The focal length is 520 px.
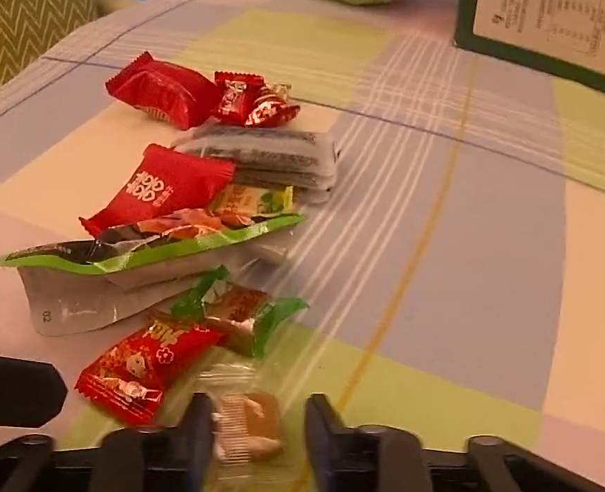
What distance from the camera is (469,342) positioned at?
20.0 centimetres

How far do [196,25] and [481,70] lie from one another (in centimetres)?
25.6

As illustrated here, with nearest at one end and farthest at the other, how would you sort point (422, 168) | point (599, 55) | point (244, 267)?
point (244, 267) → point (422, 168) → point (599, 55)

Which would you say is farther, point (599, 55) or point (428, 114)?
point (599, 55)

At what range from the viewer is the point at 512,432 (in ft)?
0.554

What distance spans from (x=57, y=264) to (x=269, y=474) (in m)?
0.098

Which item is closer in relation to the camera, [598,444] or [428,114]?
[598,444]

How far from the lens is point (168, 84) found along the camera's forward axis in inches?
11.76

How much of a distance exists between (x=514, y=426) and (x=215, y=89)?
0.254 meters

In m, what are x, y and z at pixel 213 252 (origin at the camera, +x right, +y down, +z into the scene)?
(-0.033, 0.002, 0.195)

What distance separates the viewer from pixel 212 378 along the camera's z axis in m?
0.178

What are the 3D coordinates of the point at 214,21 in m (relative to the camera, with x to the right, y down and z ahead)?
(-0.079, -0.214, 0.460)

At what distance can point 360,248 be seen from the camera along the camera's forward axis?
23.7 centimetres

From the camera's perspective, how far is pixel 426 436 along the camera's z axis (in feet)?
0.551

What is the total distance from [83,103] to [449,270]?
269 millimetres

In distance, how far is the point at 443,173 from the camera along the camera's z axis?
28.6 cm

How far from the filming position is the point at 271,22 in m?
0.459

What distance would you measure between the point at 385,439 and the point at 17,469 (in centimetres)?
6.6

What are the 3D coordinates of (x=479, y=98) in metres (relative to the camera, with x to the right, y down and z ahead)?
(0.130, -0.108, 0.359)

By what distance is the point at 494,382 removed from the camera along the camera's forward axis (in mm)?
185

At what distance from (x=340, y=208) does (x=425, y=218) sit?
43mm

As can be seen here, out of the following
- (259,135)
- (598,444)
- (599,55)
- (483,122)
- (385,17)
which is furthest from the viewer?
(385,17)

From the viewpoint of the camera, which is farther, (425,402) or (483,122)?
(483,122)
